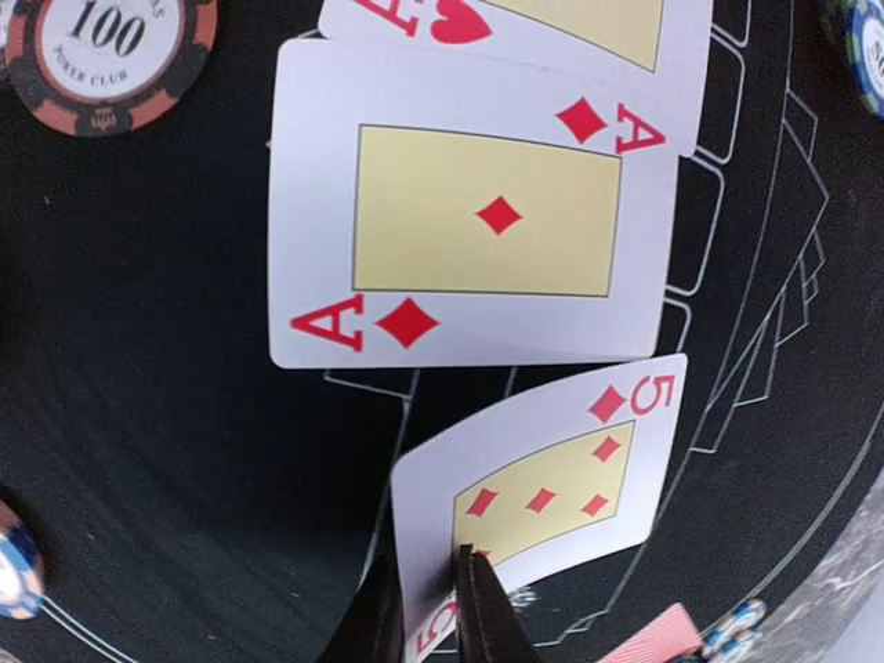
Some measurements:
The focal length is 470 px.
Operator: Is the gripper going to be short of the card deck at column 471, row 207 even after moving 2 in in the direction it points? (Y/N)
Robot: N.
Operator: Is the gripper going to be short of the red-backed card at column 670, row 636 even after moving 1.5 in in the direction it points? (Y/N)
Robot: N.
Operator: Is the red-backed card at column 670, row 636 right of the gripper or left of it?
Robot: Horizontally, the red-backed card at column 670, row 636 is offset from the gripper to the right.
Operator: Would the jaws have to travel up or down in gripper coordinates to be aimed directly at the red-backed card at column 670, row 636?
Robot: To aim directly at the red-backed card at column 670, row 636, the end effector must shift, in its own frame, down.
